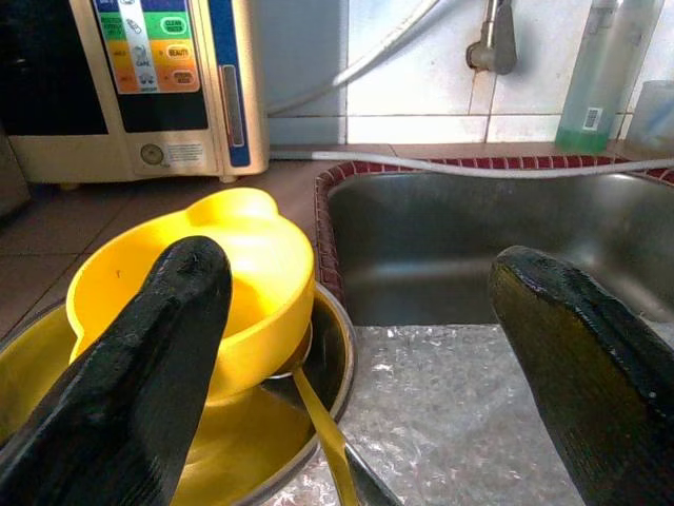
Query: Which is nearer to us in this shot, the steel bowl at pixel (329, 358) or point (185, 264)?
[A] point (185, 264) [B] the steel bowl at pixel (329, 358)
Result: A
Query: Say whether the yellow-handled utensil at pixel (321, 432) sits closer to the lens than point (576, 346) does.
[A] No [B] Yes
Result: A
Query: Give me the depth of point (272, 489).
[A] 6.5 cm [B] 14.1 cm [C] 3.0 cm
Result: B
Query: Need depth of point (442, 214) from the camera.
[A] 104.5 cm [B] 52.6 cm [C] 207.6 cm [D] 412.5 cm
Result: B
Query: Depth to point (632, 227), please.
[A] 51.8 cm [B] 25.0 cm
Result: A
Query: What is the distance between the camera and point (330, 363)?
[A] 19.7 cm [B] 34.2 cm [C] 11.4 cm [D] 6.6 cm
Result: A
